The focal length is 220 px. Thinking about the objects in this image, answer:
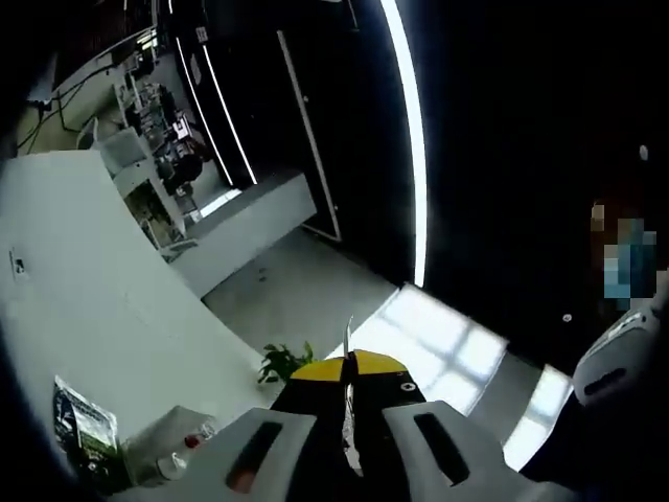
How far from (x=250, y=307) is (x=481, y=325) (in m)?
3.344

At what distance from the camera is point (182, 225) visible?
2277 millimetres

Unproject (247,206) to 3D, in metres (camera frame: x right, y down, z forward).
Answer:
(-1.264, -0.617, 2.842)

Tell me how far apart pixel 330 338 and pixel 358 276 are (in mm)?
1063

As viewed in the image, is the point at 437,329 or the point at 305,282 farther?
the point at 305,282

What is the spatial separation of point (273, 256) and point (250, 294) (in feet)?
2.835

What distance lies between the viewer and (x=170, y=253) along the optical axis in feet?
5.339

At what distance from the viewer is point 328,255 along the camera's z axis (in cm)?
378.3

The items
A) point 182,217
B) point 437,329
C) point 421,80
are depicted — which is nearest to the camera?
point 421,80

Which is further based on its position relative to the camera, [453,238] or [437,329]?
[437,329]

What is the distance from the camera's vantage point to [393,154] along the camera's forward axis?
2.188 meters

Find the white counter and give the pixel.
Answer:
(73, 314)

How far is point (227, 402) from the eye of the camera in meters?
0.522

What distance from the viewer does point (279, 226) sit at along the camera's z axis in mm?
3278

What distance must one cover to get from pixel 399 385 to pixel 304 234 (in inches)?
169.14

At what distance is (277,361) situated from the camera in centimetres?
99.7

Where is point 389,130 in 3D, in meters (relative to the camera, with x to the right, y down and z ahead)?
(0.531, -1.262, 2.024)

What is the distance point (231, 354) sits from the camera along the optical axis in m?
0.974
